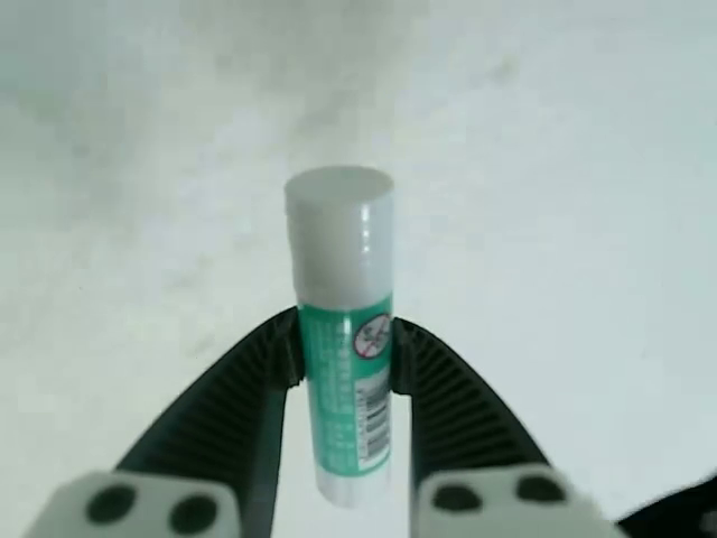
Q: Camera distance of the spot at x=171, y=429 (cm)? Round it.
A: That's 9 cm.
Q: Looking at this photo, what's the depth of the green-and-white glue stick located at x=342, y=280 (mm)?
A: 114 mm from the camera.
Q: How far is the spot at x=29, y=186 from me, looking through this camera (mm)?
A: 175 mm.
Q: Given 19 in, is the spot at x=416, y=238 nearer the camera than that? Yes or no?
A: Yes
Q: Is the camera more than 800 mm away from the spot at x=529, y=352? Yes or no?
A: No
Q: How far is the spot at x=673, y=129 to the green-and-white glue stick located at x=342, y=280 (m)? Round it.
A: ~0.23 m
